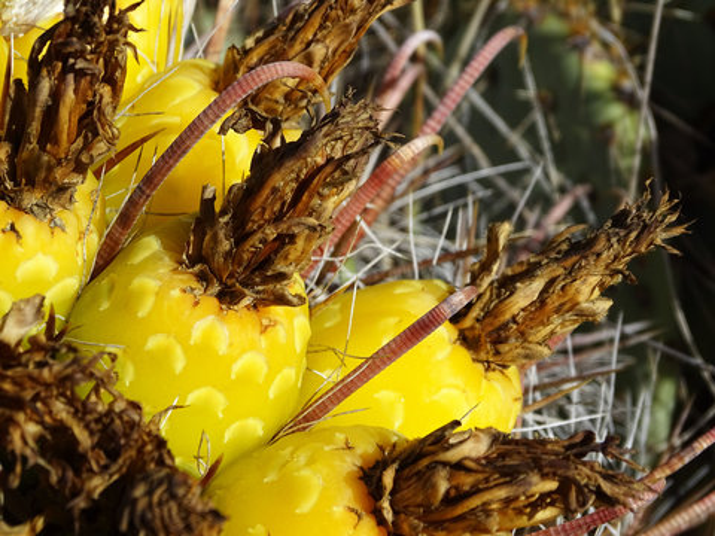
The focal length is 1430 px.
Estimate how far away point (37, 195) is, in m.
0.196
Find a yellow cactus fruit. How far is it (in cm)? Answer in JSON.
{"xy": [228, 297], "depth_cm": 19.9}
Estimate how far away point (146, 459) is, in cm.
18.1
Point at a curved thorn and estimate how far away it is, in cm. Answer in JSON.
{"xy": [189, 142], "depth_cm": 20.1}
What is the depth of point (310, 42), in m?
0.225
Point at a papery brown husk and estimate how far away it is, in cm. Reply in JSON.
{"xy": [556, 282], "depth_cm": 22.1}
